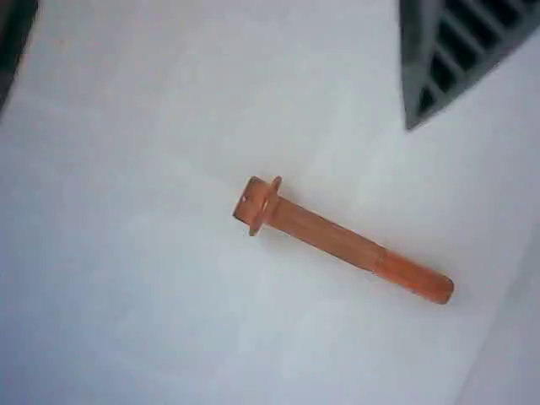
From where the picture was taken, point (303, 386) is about 23.9cm away.
